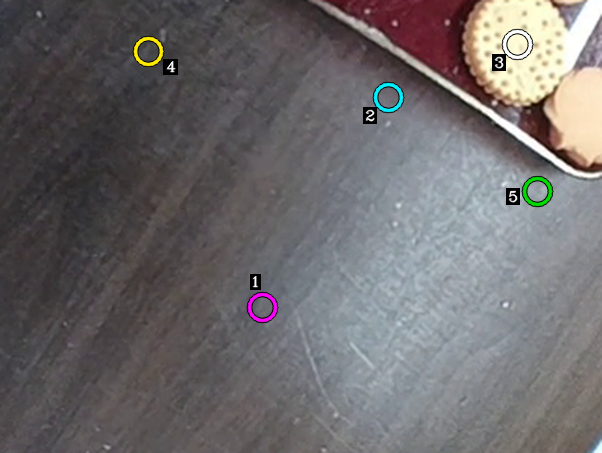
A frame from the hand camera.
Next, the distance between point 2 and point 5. ~80 millimetres
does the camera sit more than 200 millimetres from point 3 yes
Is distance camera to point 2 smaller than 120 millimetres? no
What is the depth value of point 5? ~263 millimetres
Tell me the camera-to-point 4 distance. ~227 millimetres
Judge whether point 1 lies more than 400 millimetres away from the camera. no
